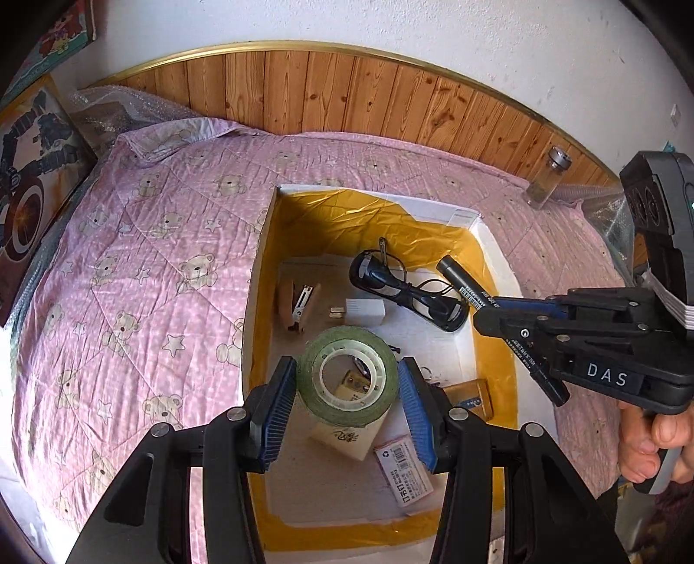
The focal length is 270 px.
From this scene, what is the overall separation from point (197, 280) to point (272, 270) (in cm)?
11.9

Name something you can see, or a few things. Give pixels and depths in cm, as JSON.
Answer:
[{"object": "box", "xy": [490, 247], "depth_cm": 25.1}, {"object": "bed", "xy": [152, 217], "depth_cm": 34.1}, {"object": "tape roll", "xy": [347, 382], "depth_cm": 24.3}, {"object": "jar", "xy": [549, 178], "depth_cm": 49.8}]

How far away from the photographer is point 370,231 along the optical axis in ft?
0.966

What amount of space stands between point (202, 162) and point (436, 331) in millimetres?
513

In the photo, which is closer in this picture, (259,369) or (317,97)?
(259,369)

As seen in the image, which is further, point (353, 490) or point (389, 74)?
point (389, 74)

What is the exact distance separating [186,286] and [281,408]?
27.5 centimetres

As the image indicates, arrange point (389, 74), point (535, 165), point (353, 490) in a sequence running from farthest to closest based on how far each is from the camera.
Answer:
point (535, 165) → point (389, 74) → point (353, 490)

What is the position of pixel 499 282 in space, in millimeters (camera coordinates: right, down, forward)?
(154, -12, 238)

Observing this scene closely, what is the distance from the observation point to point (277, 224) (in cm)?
25.8

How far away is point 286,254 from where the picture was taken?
311 millimetres

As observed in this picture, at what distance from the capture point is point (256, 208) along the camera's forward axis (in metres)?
0.382

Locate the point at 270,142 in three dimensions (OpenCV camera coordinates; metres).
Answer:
(-0.168, -0.331, 0.497)

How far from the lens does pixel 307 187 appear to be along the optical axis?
238 millimetres

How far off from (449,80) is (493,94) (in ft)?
0.390

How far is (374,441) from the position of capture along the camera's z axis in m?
0.237

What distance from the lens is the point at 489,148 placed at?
1.801 ft

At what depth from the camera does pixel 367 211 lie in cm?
26.7
